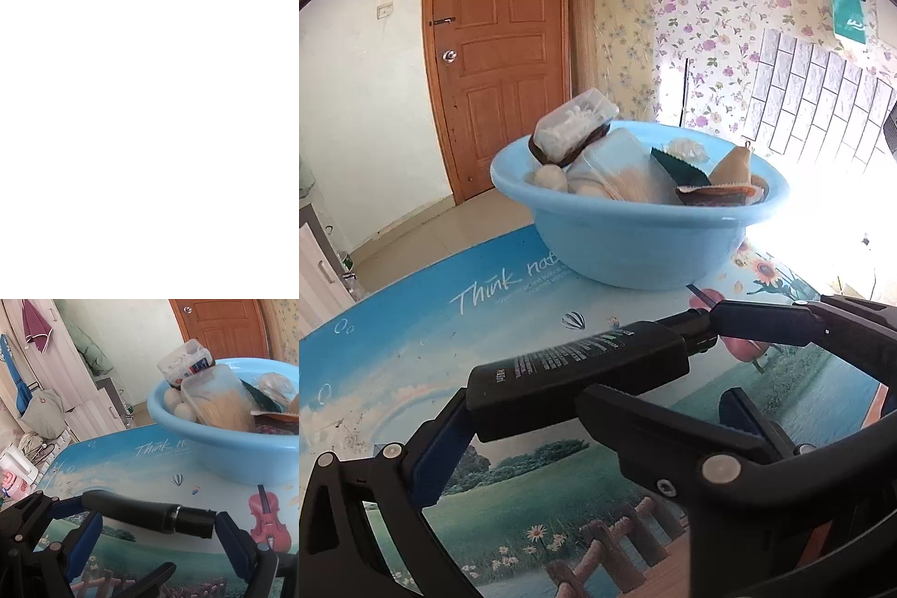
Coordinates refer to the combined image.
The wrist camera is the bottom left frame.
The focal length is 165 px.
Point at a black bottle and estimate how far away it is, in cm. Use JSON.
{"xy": [139, 509], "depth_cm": 11.7}
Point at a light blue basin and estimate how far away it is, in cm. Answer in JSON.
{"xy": [267, 458], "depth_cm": 10.5}
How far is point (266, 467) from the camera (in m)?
0.12
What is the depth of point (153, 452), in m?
0.26
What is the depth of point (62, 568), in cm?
5.9
